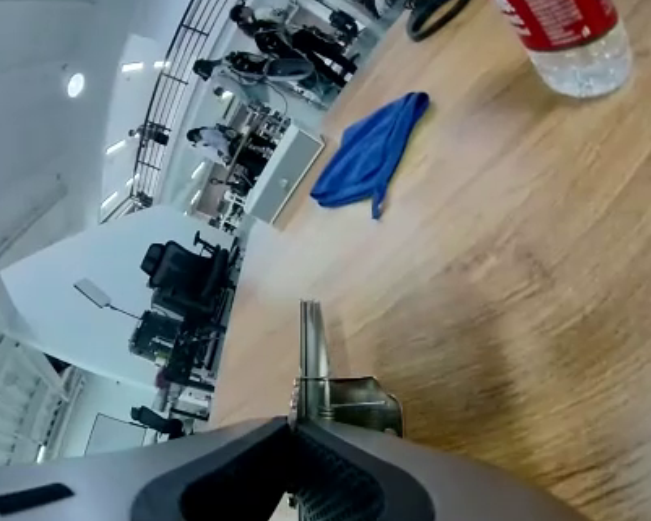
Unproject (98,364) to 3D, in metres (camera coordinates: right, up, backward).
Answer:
(-2.637, -1.123, -1.970)

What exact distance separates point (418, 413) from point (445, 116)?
254 mm

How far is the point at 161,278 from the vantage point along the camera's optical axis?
213.3 centimetres

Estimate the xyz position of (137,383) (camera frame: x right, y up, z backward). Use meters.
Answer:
(-2.232, -1.410, -2.163)

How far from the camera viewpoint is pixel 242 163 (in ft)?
9.89

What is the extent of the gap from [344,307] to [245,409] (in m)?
0.22

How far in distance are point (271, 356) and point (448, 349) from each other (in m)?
0.24

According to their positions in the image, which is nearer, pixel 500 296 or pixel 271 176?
pixel 500 296

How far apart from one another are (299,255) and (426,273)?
0.788 ft

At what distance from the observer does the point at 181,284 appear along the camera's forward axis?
2188 millimetres

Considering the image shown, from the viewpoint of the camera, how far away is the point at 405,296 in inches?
6.63

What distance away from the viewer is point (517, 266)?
0.11m

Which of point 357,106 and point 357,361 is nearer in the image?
point 357,361

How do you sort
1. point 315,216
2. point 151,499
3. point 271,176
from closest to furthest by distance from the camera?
point 151,499
point 315,216
point 271,176

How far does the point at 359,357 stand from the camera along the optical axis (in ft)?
0.57

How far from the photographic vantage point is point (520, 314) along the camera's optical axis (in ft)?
0.33

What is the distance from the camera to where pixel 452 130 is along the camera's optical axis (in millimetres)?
202

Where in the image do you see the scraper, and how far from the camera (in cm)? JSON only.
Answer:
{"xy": [312, 364], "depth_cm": 10.7}
